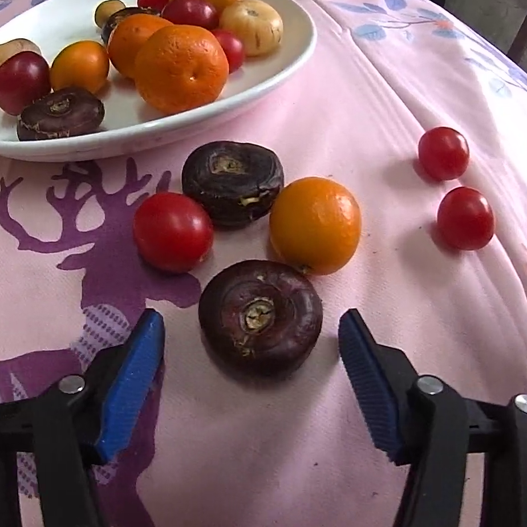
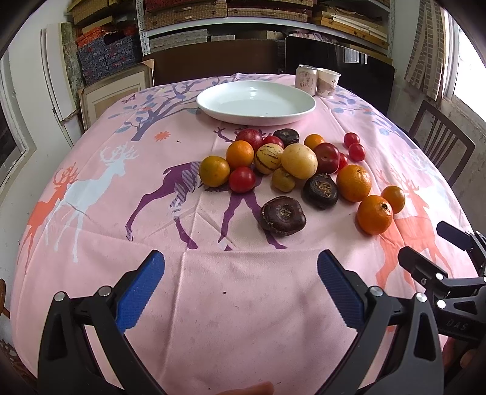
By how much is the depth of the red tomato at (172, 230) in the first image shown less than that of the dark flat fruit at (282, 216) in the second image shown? 2.1 inches.
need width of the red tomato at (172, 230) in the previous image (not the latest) 1.2 inches.
